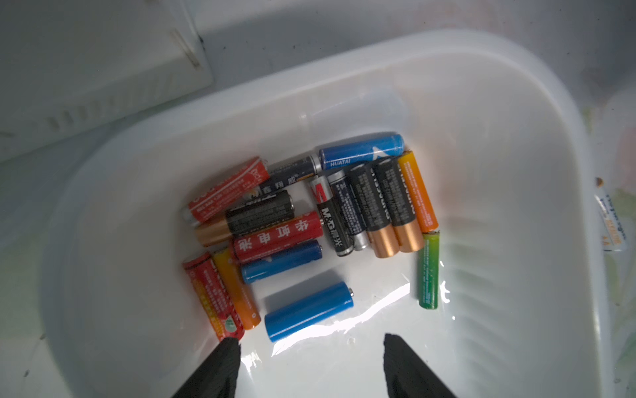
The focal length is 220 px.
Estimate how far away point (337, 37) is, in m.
0.113
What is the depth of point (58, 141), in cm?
10.4
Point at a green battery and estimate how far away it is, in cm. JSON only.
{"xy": [429, 253], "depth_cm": 12.4}
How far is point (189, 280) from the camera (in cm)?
12.1
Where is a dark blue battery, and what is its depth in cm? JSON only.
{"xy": [303, 253], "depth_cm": 11.7}
